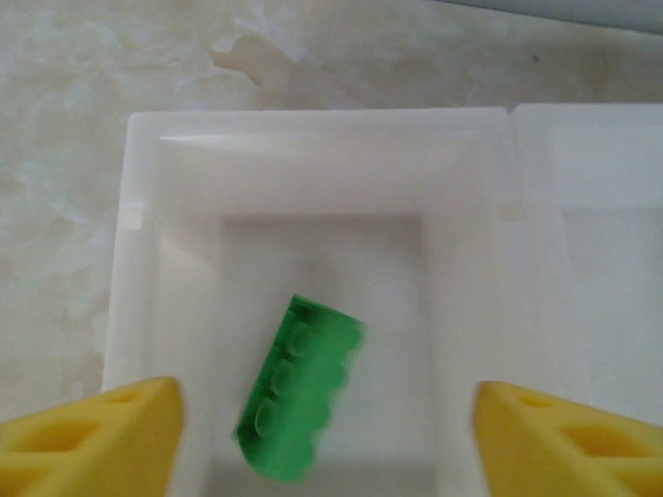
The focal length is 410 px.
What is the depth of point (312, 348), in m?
0.155
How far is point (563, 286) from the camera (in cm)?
11.5
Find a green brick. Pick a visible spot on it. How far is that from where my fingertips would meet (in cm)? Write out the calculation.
Where the fingertips would meet: pixel (328, 400), depth ≈ 9.4 cm
Green brick: pixel (300, 388), depth ≈ 15.0 cm
Forward = object depth - fingertip depth = 15.0 - 9.4 = 5.6 cm
Right of the fingertips ≈ -1.0 cm
Down from the fingertips ≈ 1.6 cm
Total distance = sqrt(forward^2 + right^2 + down^2) = sqrt(5.6^2 + (-1.0)^2 + 1.6^2) = 5.9 cm
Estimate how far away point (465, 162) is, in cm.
13.7
